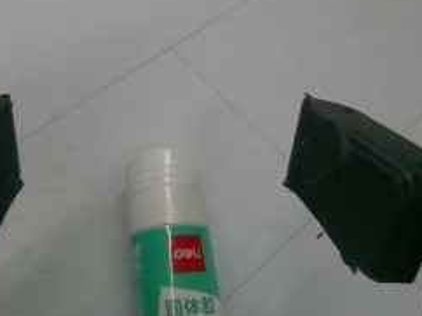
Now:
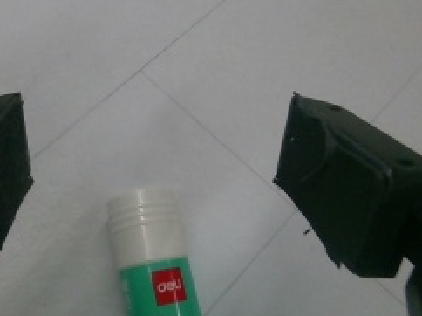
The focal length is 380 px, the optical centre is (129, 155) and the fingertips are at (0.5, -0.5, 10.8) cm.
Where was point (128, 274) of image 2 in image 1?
[141, 239]
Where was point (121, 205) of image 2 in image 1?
[142, 164]
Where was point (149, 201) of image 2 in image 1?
[173, 162]
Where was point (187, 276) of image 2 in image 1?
[207, 247]
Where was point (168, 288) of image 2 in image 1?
[185, 256]
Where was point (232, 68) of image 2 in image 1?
[267, 54]
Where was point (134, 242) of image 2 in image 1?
[153, 204]
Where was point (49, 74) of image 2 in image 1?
[77, 43]
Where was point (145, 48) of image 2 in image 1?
[178, 27]
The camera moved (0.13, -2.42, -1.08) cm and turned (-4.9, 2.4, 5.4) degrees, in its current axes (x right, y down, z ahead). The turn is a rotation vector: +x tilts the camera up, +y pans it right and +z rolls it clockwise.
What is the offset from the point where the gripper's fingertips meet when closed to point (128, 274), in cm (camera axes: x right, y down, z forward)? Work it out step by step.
Same point in image 1: (141, 239)
Lens distortion: small
Without the rotation = (141, 239) rotated by (4.9, -2.4, -5.4) degrees = (131, 205)
Parallax in y = 205 - 274 = -69 px
Pixels from centre = 205 - 155 = 50 px
Depth = (focal length * move down - pixels from centre * move ahead) / parallax = (380 * (-2.42) - 50 * (-1.08)) / (-69) = (-919.6 - (-54)) / (-69) = -865.6 / (-69) = 12.5 cm
Right of the camera = (x - centre x) * depth / focal length = (128 - 129) * 12.5 / 380 = 0.0 cm
Down from the camera = (y - centre y) * depth / focal length = (274 - 155) * 12.5 / 380 = 3.9 cm
Offset = (right, down, depth) - fingertips = (0.0, 3.9, 12.5) - (0.5, -0.5, 10.8) = (-0.5, 4.4, 1.7) cm
Between the fingers? no
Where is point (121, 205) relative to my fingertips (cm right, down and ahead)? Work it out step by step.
Same point in image 1: (142, 164)
Lens distortion: small
Without the rotation = (142, 164) rotated by (4.9, -2.4, -5.4) degrees = (125, 131)
Parallax in y = 131 - 205 = -74 px
Pixels from centre = 131 - 155 = -24 px
Depth = (focal length * move down - pixels from centre * move ahead) / parallax = (380 * (-2.42) - (-24) * (-1.08)) / (-74) = (-919.6 - 25.92) / (-74) = -945.52 / (-74) = 12.8 cm
Right of the camera = (x - centre x) * depth / focal length = (121 - 129) * 12.8 / 380 = -0.3 cm
Down from the camera = (y - centre y) * depth / focal length = (205 - 155) * 12.8 / 380 = 1.7 cm
Offset = (right, down, depth) - fingertips = (-0.3, 1.7, 12.8) - (0.5, -0.5, 10.8) = (-0.8, 2.2, 2.0) cm
Between the fingers? no
